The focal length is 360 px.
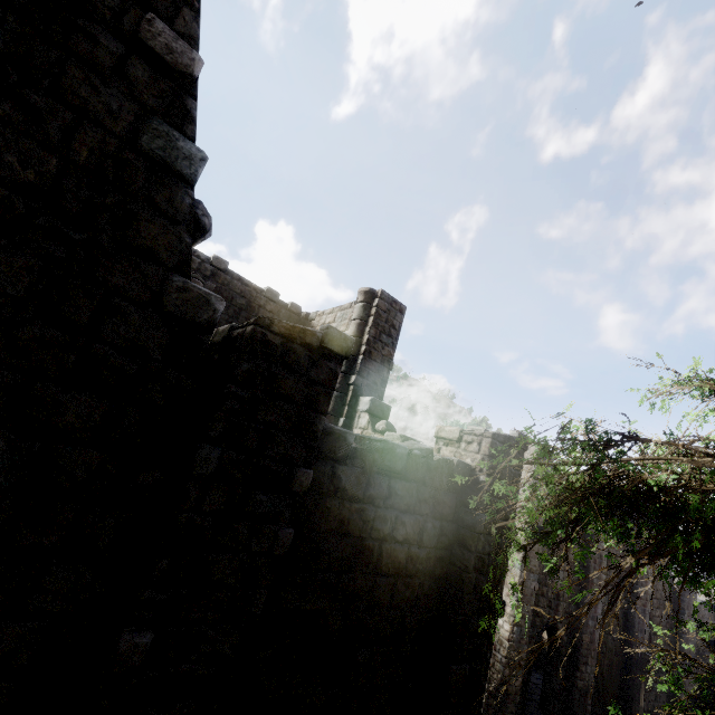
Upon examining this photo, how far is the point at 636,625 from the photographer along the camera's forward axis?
64.8ft

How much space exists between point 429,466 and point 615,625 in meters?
22.4

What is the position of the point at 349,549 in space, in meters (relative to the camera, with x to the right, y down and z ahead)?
(-0.12, 2.73, 5.10)

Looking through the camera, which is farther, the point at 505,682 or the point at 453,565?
the point at 505,682

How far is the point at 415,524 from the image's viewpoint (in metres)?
5.92

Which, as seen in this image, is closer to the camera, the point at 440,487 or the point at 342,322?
the point at 440,487

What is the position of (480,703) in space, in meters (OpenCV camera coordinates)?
(2.14, 5.98, 6.19)

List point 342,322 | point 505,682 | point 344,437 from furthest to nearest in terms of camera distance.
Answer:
point 505,682 > point 342,322 > point 344,437

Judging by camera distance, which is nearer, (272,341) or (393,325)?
(272,341)

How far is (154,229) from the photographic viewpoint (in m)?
3.71

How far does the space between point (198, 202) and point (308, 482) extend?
11.4ft

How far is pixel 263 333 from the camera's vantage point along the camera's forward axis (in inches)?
158

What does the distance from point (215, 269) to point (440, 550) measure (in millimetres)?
11765

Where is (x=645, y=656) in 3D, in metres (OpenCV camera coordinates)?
(13.62, 14.15, 16.92)

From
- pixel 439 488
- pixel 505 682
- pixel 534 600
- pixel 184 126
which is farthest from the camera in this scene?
pixel 534 600

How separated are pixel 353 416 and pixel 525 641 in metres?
15.1

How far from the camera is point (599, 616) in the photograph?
1864cm

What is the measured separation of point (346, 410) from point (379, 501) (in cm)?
515

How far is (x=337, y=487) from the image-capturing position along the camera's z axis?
5.02 meters

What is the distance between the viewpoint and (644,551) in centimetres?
196

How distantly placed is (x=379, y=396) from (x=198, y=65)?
29.5 ft

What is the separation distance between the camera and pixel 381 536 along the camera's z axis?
215 inches

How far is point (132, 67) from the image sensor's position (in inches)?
142
